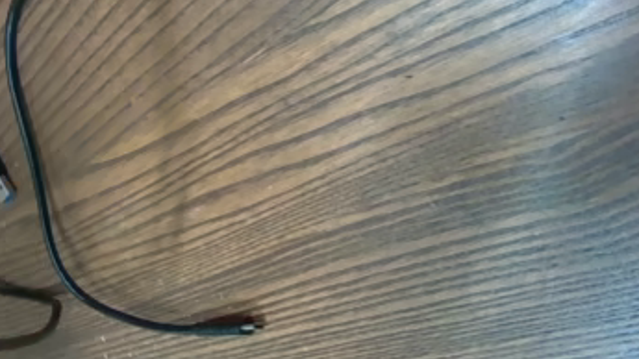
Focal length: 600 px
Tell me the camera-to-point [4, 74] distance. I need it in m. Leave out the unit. 0.300
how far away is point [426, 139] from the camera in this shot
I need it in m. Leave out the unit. 0.208
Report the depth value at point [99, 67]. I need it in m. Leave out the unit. 0.268
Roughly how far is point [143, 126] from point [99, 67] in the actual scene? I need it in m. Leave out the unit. 0.034
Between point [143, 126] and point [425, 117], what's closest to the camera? point [425, 117]
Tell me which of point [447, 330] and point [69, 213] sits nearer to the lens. point [447, 330]
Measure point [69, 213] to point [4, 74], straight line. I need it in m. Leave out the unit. 0.078
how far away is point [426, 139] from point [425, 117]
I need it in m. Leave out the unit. 0.008
